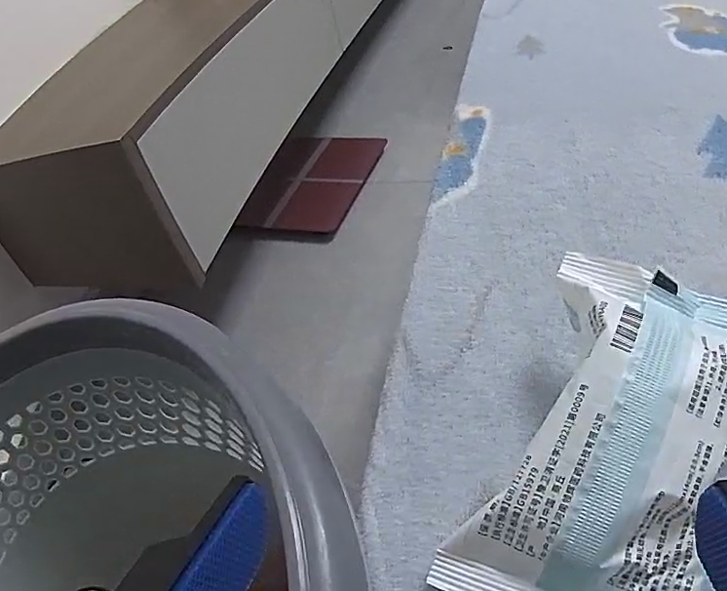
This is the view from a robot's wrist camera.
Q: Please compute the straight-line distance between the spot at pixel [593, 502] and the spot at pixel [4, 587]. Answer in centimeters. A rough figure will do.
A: 32cm
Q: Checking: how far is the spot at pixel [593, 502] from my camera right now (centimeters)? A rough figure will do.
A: 13cm
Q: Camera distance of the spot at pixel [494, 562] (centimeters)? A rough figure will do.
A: 14cm
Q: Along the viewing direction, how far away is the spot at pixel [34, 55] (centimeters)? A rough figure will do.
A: 72cm
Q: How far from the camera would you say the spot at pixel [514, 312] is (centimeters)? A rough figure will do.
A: 21cm
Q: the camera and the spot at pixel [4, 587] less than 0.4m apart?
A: Yes
